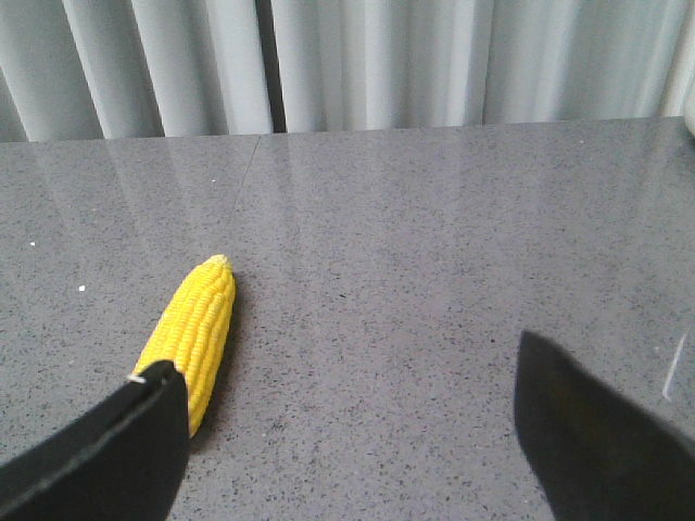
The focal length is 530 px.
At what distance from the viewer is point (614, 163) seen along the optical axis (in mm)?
623

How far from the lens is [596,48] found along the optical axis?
0.70 metres

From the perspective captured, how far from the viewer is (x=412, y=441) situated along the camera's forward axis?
1.087 ft

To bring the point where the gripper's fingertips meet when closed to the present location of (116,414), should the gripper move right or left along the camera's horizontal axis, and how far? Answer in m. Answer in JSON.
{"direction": "left", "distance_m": 0.041}

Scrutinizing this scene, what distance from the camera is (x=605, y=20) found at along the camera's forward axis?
0.68 meters

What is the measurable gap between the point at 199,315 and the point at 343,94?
1.523 feet

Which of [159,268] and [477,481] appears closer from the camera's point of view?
[477,481]

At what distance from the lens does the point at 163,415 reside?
3.99 inches

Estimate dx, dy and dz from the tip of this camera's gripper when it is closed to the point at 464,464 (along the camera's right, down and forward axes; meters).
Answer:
(0.068, 0.095, 0.201)

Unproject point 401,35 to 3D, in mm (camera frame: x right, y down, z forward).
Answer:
(73, -274, 692)

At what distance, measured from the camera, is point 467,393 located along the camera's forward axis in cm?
36.0

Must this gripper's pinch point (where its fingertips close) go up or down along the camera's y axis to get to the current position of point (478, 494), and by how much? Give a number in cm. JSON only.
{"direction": "down", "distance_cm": 10.6}

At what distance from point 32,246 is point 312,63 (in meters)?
0.40

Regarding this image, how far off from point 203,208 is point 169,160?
0.14m

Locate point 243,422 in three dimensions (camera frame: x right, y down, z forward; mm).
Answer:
(-65, 113, 348)

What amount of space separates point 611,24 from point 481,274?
1.435 feet

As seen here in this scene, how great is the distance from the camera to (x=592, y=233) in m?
0.51

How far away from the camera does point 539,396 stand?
10.4 centimetres

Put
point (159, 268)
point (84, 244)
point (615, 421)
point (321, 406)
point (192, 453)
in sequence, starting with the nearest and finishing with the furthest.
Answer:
point (615, 421) < point (192, 453) < point (321, 406) < point (159, 268) < point (84, 244)

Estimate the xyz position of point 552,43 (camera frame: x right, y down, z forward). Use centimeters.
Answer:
(26.4, -25.9, 68.5)

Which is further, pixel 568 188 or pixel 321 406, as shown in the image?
pixel 568 188

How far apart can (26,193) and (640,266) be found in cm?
65.2

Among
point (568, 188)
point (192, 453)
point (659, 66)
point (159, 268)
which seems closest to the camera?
point (192, 453)

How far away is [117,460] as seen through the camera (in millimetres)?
85

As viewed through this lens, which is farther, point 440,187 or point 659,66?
point 659,66

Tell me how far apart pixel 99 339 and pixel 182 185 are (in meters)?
0.26

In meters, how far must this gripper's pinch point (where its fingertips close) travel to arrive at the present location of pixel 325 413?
0.25
